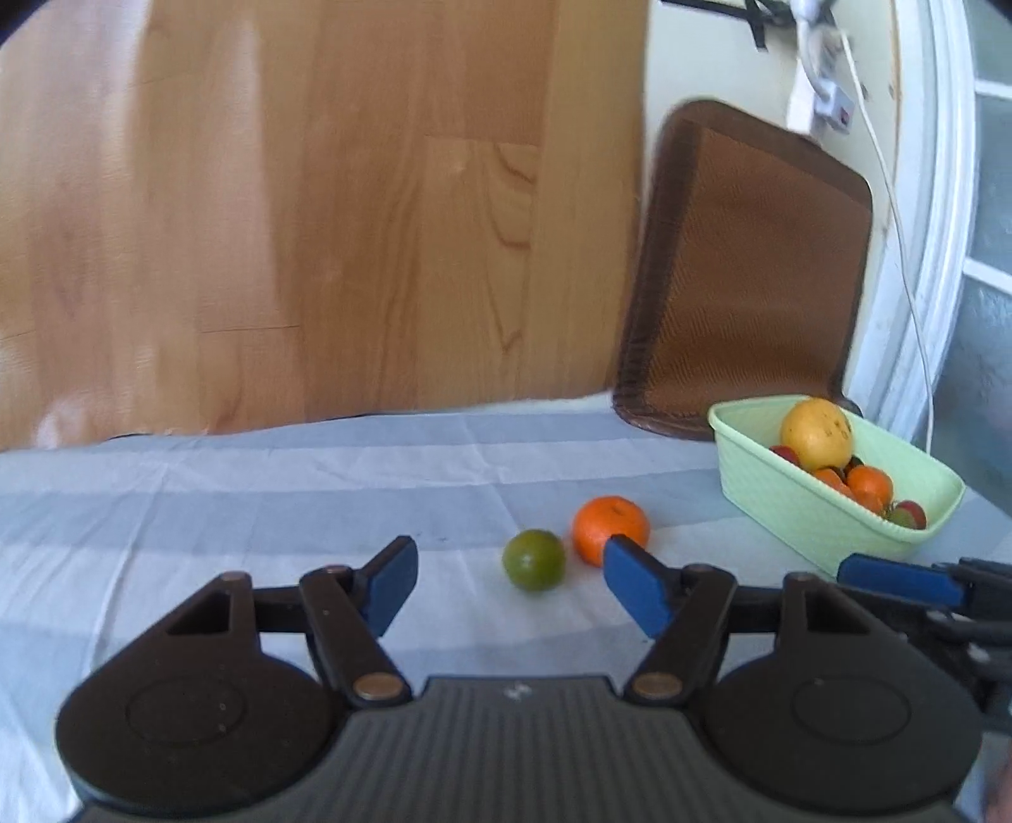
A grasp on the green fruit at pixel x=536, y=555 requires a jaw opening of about 1.1 in.
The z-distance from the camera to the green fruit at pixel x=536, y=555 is 7.8 in.
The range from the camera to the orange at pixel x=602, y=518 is 8.6 in.
